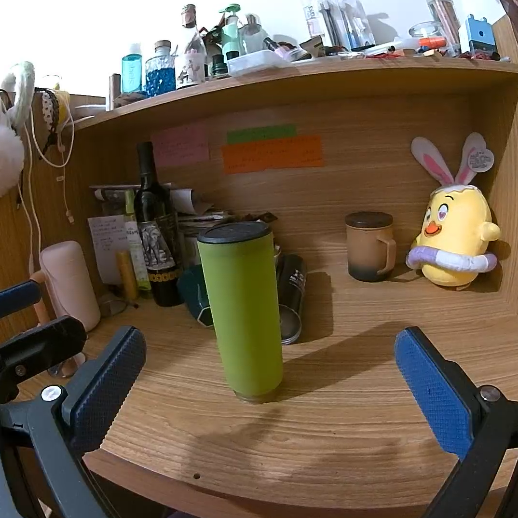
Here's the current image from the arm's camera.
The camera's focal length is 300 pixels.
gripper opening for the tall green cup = 2.3 inches
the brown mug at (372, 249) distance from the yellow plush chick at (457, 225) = 6.2 inches
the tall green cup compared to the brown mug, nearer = the tall green cup
